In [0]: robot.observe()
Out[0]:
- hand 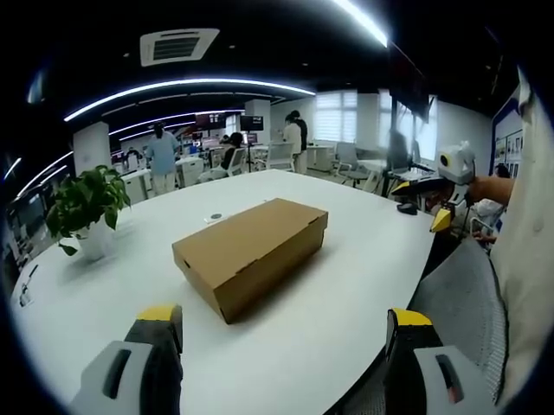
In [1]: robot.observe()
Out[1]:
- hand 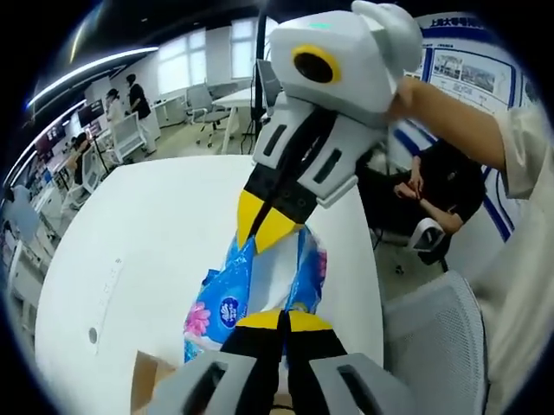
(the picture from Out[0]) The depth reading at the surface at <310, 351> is twenty-one centimetres.
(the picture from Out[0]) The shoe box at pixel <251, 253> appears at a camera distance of twenty-eight centimetres.
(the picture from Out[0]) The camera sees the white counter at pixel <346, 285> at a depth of thirty-two centimetres.
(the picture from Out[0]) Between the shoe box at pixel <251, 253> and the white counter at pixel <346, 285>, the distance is nineteen centimetres.
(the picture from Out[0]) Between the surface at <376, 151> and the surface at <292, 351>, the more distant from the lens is the surface at <376, 151>.
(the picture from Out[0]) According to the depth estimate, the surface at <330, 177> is three hundred ninety-seven centimetres from the camera.
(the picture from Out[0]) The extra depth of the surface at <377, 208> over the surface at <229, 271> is forty-three centimetres.
